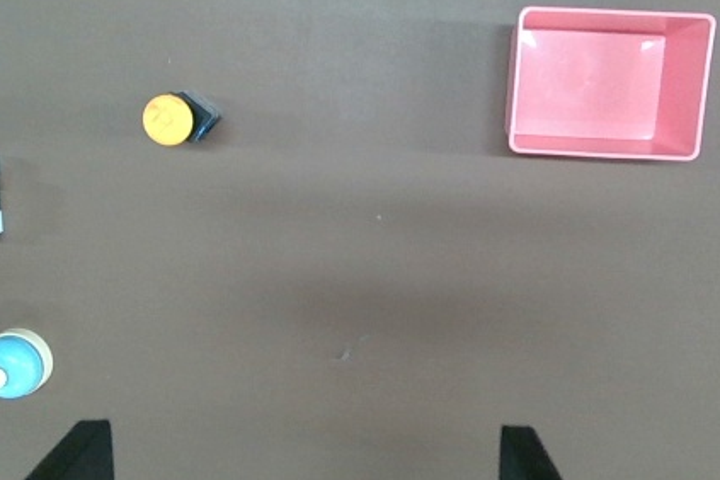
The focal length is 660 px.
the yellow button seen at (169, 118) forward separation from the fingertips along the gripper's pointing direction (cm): 36
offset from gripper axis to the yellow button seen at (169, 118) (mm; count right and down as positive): (-130, -84)
